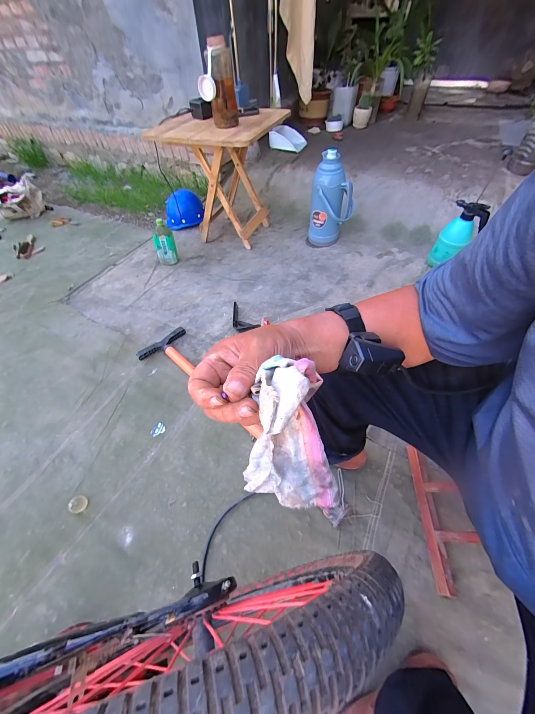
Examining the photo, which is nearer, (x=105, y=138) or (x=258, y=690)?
(x=258, y=690)

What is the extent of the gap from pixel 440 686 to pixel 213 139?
5.200 ft

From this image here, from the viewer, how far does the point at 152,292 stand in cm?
123.2

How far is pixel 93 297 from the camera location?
4.023 feet

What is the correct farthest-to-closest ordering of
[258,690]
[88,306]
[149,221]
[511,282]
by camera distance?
[149,221] > [88,306] > [511,282] > [258,690]

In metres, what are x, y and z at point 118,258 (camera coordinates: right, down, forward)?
(-0.798, -0.529, 1.410)

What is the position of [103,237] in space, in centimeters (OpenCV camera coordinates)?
(-93.7, -68.1, 149.7)

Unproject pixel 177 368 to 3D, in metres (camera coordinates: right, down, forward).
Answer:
(-0.331, 0.044, 0.962)

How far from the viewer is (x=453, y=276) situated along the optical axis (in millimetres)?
257

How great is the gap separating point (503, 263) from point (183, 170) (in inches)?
92.22

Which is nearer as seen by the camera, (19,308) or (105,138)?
(19,308)

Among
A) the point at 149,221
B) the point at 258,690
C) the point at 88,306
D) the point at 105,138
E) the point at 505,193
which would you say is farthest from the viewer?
the point at 105,138

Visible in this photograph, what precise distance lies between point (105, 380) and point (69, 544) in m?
0.494

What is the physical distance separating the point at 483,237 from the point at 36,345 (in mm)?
1371

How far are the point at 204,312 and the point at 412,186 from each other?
4.583ft

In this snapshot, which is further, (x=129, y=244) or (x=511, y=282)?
(x=129, y=244)

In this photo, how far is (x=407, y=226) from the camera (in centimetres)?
141.0

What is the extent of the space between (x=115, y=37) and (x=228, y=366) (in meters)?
2.422

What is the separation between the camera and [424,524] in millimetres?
628

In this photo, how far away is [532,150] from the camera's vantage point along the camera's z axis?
4.455 ft

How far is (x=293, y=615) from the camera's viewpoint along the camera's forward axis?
0.193 m

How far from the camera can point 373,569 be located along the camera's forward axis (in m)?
0.263

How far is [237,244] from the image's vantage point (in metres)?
1.446
